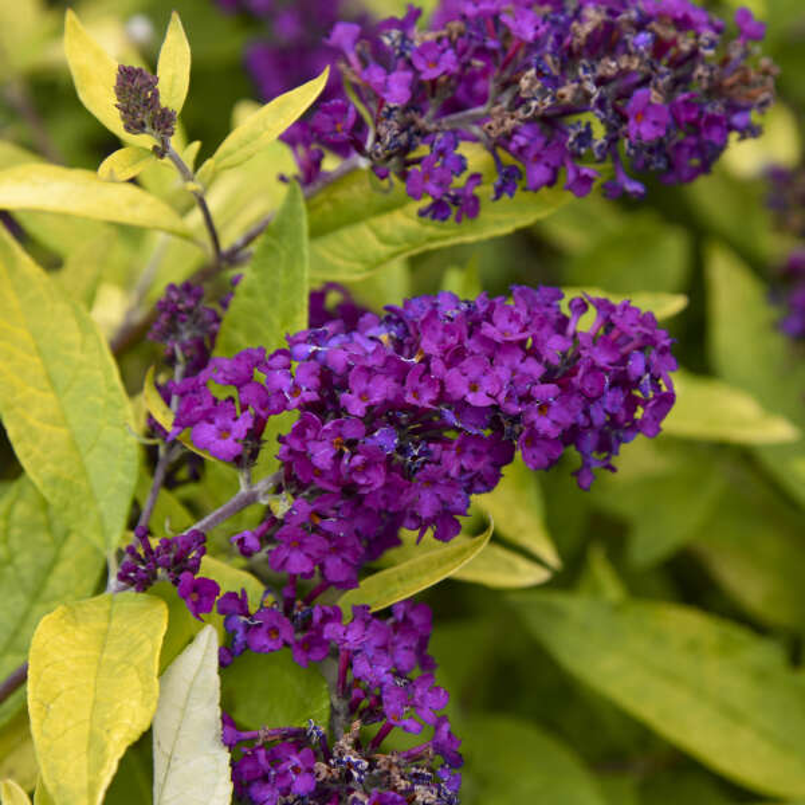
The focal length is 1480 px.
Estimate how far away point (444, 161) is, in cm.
31.1
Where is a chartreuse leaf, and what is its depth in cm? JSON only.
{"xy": [400, 227], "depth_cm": 33.3}
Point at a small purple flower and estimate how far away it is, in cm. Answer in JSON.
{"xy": [647, 117], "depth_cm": 31.3}
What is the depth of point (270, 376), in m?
0.29
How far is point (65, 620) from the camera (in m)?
0.28
